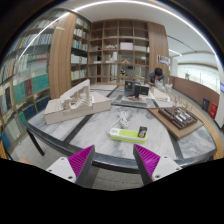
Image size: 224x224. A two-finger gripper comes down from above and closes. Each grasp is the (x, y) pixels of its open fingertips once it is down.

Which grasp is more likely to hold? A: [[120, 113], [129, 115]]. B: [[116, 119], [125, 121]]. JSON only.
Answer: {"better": "B", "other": "off_balance"}

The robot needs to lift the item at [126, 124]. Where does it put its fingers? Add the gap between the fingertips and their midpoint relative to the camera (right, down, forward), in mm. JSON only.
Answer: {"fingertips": [[116, 119], [128, 118]], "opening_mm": 86, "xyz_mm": [69, 50, 604]}

